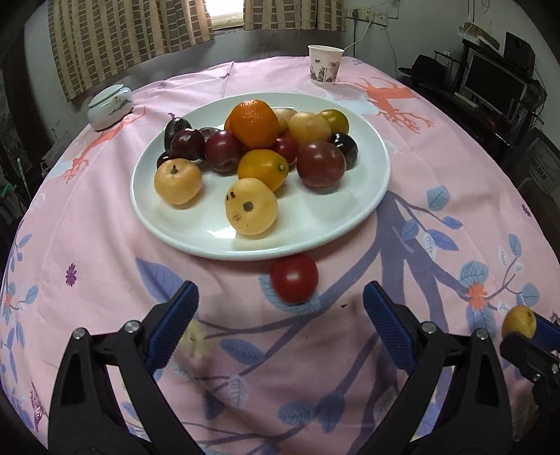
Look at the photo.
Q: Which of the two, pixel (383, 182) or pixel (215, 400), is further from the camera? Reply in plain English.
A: Out of pixel (383, 182) and pixel (215, 400), the one further from the camera is pixel (383, 182).
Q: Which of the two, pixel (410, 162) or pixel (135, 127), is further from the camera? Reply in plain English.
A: Out of pixel (410, 162) and pixel (135, 127), the one further from the camera is pixel (135, 127).
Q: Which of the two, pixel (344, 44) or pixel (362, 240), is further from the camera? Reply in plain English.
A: Out of pixel (344, 44) and pixel (362, 240), the one further from the camera is pixel (344, 44).
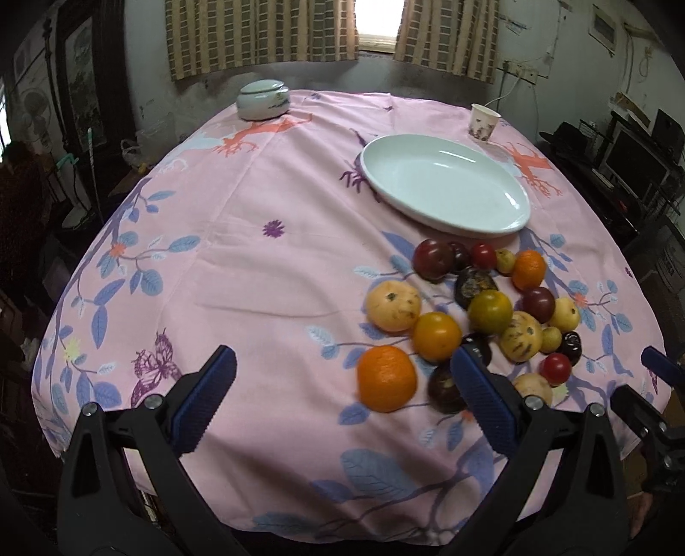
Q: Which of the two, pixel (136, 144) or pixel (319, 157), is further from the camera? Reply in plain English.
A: Out of pixel (136, 144) and pixel (319, 157), the one further from the camera is pixel (136, 144).
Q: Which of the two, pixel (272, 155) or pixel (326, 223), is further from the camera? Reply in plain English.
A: Out of pixel (272, 155) and pixel (326, 223), the one further from the camera is pixel (272, 155).
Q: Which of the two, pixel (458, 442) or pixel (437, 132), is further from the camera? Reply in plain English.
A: Out of pixel (458, 442) and pixel (437, 132), the one further from the camera is pixel (437, 132).
